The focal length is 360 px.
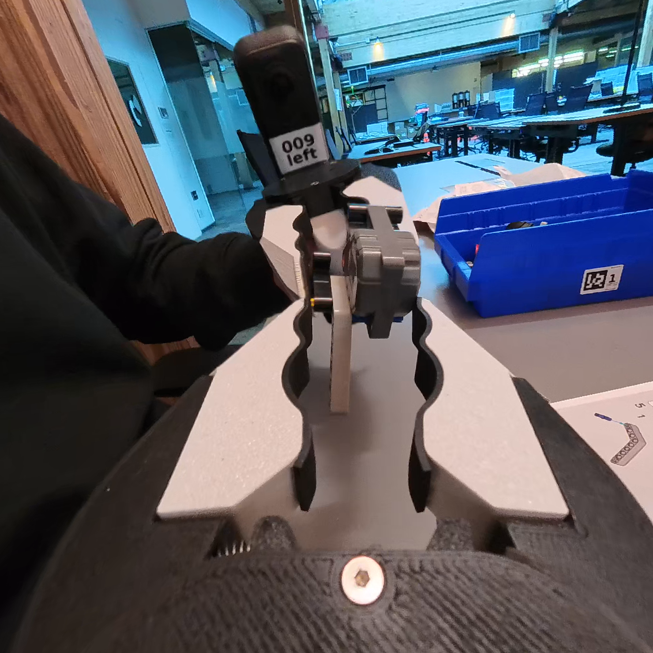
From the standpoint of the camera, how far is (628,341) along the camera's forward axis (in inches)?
12.17

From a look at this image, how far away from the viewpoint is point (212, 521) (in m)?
0.063

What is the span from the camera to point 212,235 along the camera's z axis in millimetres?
4922

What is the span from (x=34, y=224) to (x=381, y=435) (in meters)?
0.319

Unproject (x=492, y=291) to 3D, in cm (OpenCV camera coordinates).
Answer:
(18.6, -3.8, 37.5)

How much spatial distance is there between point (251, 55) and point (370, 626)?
0.870ft

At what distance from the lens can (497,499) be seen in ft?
0.197

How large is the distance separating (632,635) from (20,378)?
309 mm

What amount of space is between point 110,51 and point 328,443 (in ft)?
16.590

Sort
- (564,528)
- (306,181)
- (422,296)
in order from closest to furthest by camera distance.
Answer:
(564,528)
(306,181)
(422,296)

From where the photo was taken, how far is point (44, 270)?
283 millimetres

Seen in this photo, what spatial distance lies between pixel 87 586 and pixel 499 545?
66 millimetres

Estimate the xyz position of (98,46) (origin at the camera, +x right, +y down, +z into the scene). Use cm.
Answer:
(-44.4, -55.3, 77.0)

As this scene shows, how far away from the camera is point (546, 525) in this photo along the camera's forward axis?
0.184 ft

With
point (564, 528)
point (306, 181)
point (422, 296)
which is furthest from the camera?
point (422, 296)

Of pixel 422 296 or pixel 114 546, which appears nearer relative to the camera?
pixel 114 546

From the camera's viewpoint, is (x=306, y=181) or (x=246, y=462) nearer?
(x=246, y=462)

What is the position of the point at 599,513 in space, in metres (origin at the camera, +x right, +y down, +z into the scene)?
(0.048, 0.033, 0.056)

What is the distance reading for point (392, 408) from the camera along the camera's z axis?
0.301 m

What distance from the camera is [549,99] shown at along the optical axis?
4.377 metres

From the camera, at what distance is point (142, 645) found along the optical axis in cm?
4.6

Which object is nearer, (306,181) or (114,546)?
(114,546)

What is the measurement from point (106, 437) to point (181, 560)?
0.815 feet
